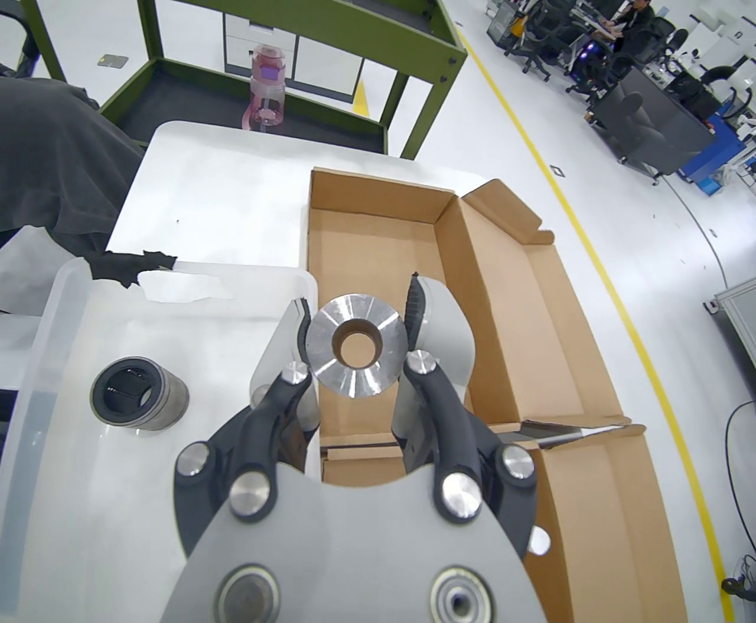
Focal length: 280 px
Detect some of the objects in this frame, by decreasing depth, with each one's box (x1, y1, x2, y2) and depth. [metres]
black office chair: [504, 0, 581, 81], 2.940 m
white drawer cabinet: [224, 14, 363, 103], 1.517 m
pink plastic bottle: [249, 45, 286, 126], 0.563 m
green metal cart: [21, 0, 467, 159], 0.393 m
open brown cardboard box: [308, 169, 687, 623], 0.284 m

